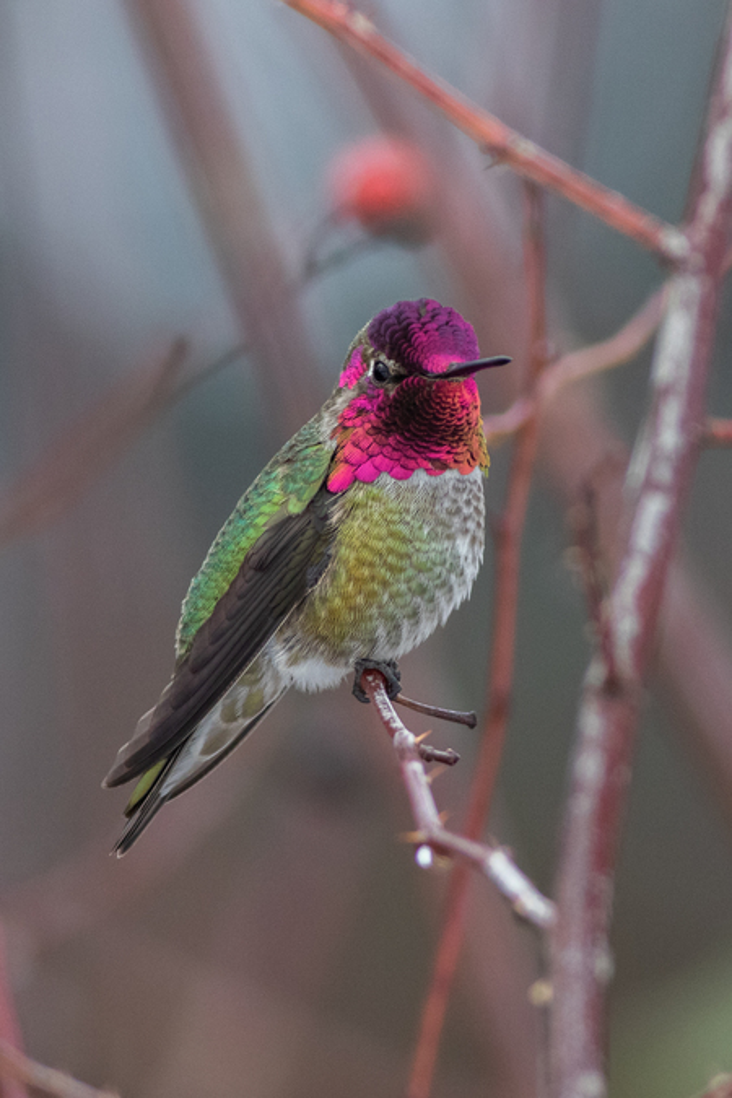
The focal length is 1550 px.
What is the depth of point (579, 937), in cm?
20.8
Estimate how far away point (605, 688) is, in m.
0.26
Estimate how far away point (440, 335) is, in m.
0.21
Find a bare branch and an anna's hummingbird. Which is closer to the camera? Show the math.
Bare branch: at (433, 823), depth ~ 19.3 cm
Anna's hummingbird: at (329, 552), depth ~ 25.9 cm
Depths: 19.3 < 25.9
Closer to the camera: bare branch
